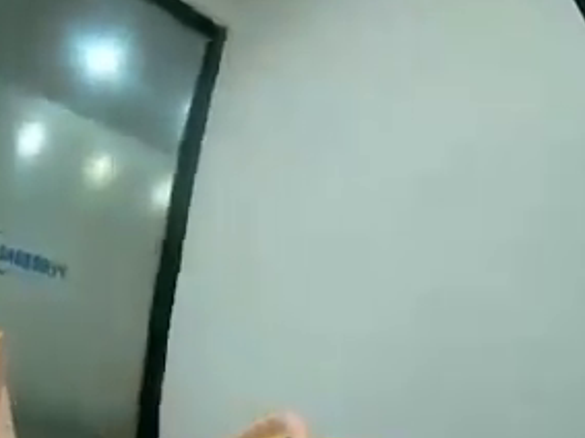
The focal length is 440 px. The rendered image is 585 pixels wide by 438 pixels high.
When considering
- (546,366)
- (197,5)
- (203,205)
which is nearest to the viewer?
(546,366)

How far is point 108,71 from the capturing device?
125.6 centimetres

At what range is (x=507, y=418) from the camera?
0.58m

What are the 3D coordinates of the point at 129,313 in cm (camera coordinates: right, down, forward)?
(-48.3, 27.3, 120.6)

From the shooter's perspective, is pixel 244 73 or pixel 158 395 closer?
pixel 158 395

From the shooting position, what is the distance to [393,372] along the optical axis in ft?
2.45

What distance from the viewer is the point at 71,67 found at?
115.4cm

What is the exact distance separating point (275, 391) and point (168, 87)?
106.5 cm

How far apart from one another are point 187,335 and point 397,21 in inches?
40.18

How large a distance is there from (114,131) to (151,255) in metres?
0.40

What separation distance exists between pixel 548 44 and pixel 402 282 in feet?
1.87

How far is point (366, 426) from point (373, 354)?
14.1 centimetres

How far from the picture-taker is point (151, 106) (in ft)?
4.50

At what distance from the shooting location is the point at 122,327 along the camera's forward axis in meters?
1.18

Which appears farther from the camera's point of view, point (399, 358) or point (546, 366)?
point (399, 358)

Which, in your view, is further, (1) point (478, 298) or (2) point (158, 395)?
(2) point (158, 395)

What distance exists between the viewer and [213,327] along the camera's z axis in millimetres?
1113

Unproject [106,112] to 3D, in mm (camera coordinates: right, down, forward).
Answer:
(-575, -332, 1239)

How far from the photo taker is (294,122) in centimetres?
115.3

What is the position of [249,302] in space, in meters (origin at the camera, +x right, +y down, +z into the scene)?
(-0.107, 0.204, 1.053)

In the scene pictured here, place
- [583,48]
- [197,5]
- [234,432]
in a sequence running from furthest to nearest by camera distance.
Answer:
1. [197,5]
2. [234,432]
3. [583,48]

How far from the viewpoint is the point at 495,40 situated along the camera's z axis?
81.0cm

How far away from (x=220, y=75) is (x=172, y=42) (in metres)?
0.22
